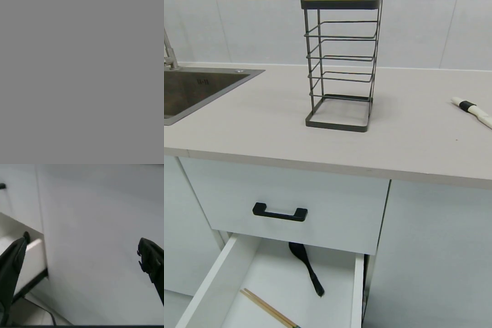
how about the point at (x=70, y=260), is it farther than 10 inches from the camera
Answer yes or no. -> yes
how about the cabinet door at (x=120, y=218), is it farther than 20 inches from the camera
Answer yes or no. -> no
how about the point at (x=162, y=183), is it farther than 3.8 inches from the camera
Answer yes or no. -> yes
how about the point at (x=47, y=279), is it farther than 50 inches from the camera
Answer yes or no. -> no
